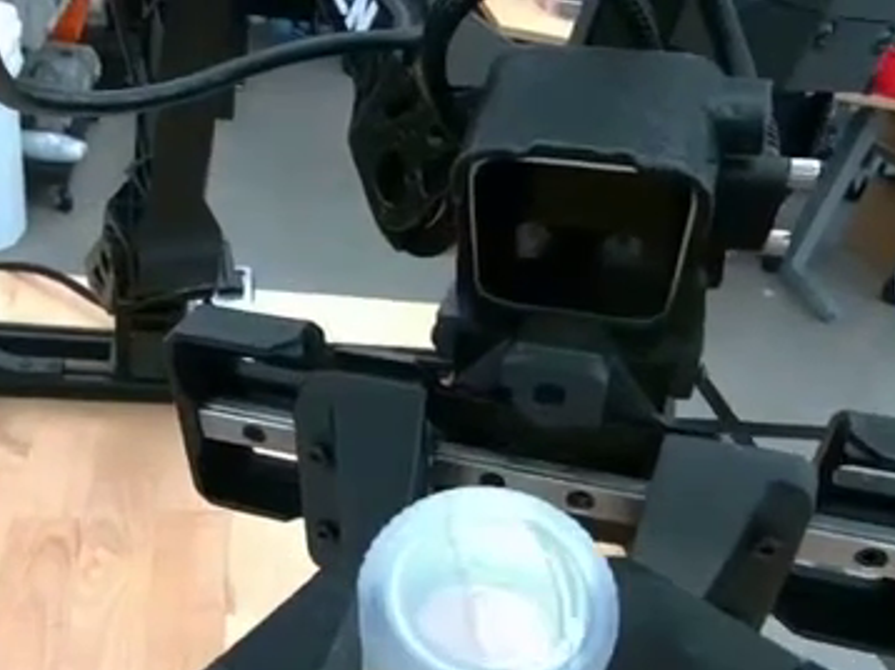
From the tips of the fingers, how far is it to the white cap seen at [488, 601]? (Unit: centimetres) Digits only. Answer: 1.2
